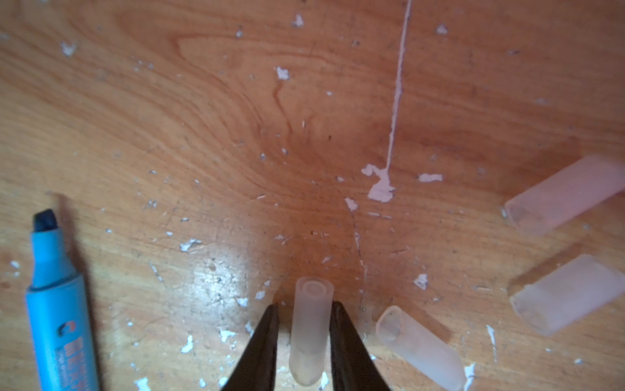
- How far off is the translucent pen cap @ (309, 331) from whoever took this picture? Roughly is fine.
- About 4 in
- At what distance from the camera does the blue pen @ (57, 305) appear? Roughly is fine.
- About 3 in
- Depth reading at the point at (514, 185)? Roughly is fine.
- About 4 in
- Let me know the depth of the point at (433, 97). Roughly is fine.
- About 3 in
